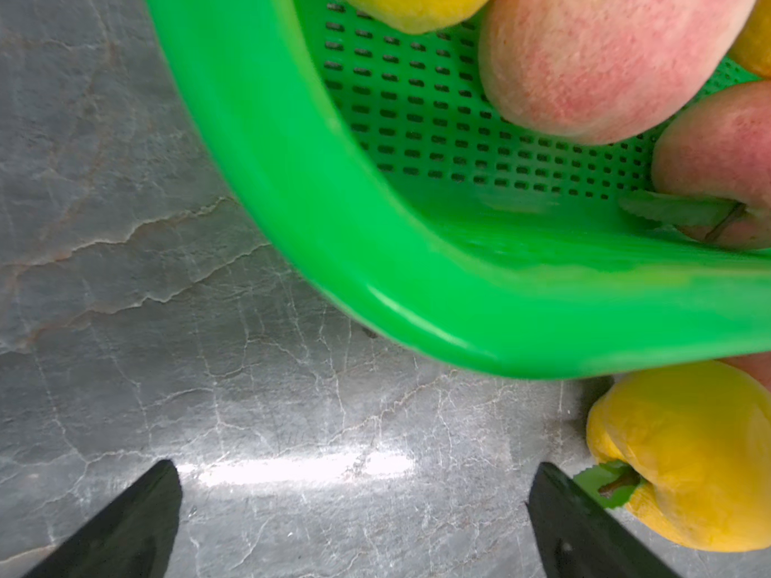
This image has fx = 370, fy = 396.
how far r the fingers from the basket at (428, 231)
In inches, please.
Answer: 2.8
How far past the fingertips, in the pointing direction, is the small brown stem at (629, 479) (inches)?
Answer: 2.0
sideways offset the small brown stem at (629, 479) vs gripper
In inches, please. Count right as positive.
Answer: 5.0
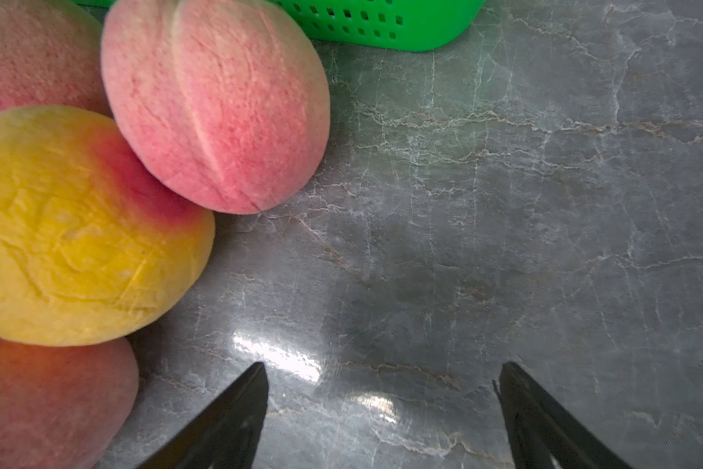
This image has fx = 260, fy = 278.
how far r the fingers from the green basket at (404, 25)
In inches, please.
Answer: 5.3
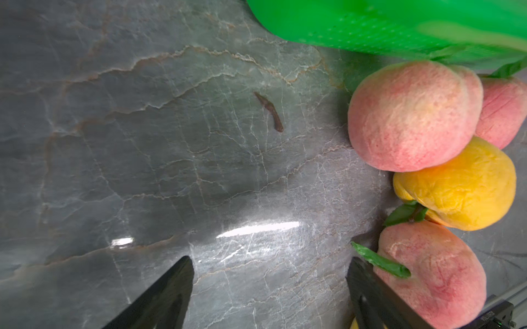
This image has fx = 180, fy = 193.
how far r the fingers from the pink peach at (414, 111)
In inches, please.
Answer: 4.5
